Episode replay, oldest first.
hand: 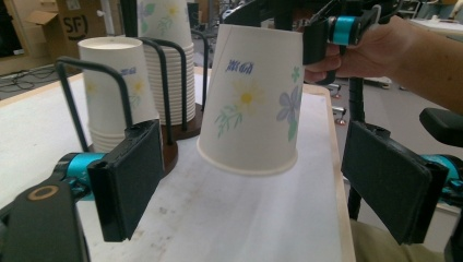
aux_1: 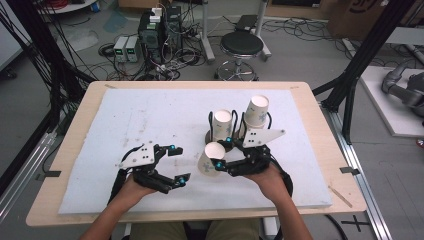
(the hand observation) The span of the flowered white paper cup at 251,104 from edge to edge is 0.058 meters.
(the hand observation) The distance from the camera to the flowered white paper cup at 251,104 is 0.132 meters.
